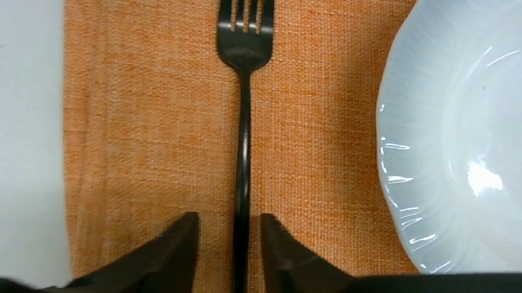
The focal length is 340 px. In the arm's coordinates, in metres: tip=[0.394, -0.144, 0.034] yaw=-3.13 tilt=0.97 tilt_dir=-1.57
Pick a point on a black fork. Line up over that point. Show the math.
Black fork: at (244, 41)
Where the gripper would land: (234, 219)
Offset right in the picture ≈ 0.005 m
Offset up in the picture ≈ 0.083 m
Picture right, in the arm's axes = (cos(yaw), sin(yaw)) = (cos(-3.13), sin(-3.13)) = (-1.000, -0.012)
Picture up, in the arm's axes = (-sin(yaw), cos(yaw)) = (0.012, -1.000)
Move = offset right * picture right + offset up * picture up = 0.005 * (-1.000, -0.012) + 0.083 * (0.012, -1.000) = (-0.004, -0.083) m
New position = tip + move = (0.394, -0.144) + (-0.004, -0.083) = (0.390, -0.227) m
Distance to move = sqrt((-0.004)^2 + (-0.083)^2) = 0.083 m
Lined up before moving (within 0.02 m)? 0.083 >= 0.02, so no
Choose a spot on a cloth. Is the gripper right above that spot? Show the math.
Cloth: at (152, 100)
Where the gripper would land: (234, 219)
Offset right in the picture ≈ -0.037 m
Offset up in the picture ≈ 0.055 m
Picture right, in the arm's axes = (cos(yaw), sin(yaw)) = (cos(-3.13), sin(-3.13)) = (-1.000, -0.012)
Picture up, in the arm's axes = (-sin(yaw), cos(yaw)) = (0.012, -1.000)
Move = offset right * picture right + offset up * picture up = -0.037 * (-1.000, -0.012) + 0.055 * (0.012, -1.000) = (0.038, -0.055) m
New position = tip + move = (0.394, -0.144) + (0.038, -0.055) = (0.432, -0.199) m
Distance to move = sqrt(0.038^2 + (-0.055)^2) = 0.067 m
Lined up (within 0.02 m)? 0.067 >= 0.02, so no
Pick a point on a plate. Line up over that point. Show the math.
Plate: at (449, 108)
Where the gripper would land: (234, 219)
Offset right in the picture ≈ 0.096 m
Offset up in the picture ≈ 0.049 m
Picture right, in the arm's axes = (cos(yaw), sin(yaw)) = (cos(-3.13), sin(-3.13)) = (-1.000, -0.012)
Picture up, in the arm's axes = (-sin(yaw), cos(yaw)) = (0.012, -1.000)
Move = offset right * picture right + offset up * picture up = 0.096 * (-1.000, -0.012) + 0.049 * (0.012, -1.000) = (-0.095, -0.050) m
New position = tip + move = (0.394, -0.144) + (-0.095, -0.050) = (0.299, -0.194) m
Distance to move = sqrt((-0.095)^2 + (-0.050)^2) = 0.107 m
Lined up before moving (within 0.02 m)? 0.107 >= 0.02, so no
